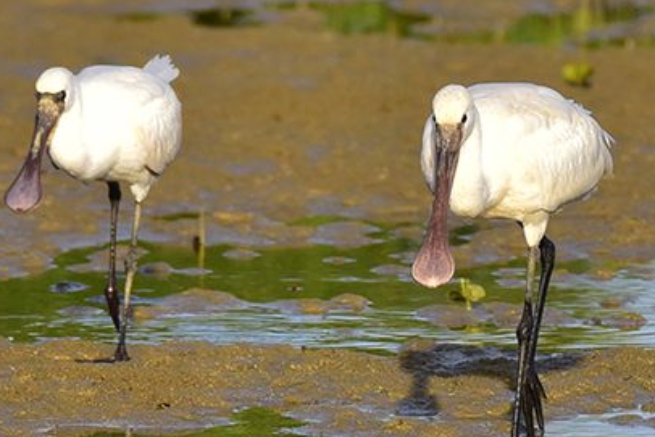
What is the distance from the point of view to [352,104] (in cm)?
1692

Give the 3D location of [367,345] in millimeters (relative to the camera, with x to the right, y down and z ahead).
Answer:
(197, 635, 10959)

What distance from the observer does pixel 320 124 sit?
16404mm

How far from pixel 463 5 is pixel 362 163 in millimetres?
5470

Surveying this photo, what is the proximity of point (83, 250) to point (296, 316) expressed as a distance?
2.04 m

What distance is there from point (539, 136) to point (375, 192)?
5374 millimetres

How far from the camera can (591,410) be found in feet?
32.1

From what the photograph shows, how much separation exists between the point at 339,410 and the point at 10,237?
4190 millimetres

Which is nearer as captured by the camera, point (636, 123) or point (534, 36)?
point (636, 123)

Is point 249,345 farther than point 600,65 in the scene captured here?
No

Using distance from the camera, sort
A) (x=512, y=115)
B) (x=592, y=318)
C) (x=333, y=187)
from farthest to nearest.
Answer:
(x=333, y=187), (x=592, y=318), (x=512, y=115)

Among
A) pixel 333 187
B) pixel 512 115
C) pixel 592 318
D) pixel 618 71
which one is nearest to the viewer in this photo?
pixel 512 115

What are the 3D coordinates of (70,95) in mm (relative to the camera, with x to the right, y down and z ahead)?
(-1242, -592, 10648)

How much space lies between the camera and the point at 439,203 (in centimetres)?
869

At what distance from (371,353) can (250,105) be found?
639 centimetres

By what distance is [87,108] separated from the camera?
10771mm

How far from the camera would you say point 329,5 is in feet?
66.8

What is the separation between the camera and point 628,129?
16100mm

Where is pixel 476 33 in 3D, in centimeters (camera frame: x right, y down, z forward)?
(131, -163, 1936)

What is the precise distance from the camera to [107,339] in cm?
1119

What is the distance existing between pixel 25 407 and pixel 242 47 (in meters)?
9.18

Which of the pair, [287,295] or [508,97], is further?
[287,295]

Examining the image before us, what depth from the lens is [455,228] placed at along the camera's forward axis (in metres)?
13.6
